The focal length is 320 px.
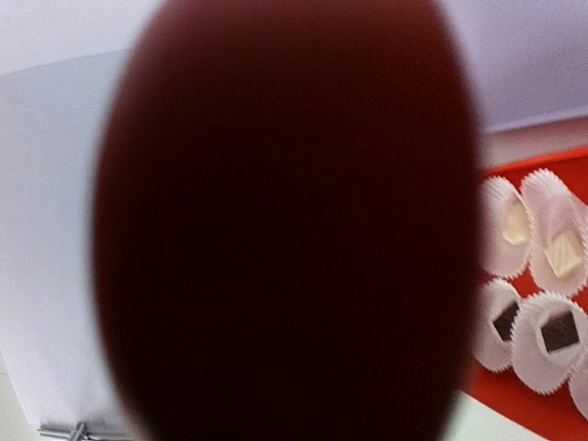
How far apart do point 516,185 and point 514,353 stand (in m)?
0.13

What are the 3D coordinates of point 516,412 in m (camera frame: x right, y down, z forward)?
(0.170, 0.141, 0.161)

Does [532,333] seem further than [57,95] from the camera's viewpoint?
No

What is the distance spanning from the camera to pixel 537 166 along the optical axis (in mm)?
168

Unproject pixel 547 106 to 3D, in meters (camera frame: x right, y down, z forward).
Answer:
(0.198, -0.088, 0.173)

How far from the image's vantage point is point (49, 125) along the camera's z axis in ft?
2.04

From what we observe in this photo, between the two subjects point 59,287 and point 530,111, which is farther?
point 59,287

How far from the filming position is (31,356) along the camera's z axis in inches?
24.31

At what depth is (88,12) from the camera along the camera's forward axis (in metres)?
0.47

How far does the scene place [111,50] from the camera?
2.125 ft

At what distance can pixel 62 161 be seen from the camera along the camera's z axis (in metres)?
0.64

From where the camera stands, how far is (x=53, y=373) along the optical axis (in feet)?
2.08

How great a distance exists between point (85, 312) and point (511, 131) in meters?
0.89

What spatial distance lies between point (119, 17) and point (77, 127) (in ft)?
0.94

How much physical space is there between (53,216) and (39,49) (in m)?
0.42

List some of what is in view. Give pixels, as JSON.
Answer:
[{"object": "lid", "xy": [285, 220]}]

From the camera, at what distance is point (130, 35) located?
60.4 centimetres

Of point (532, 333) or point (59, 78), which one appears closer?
point (532, 333)
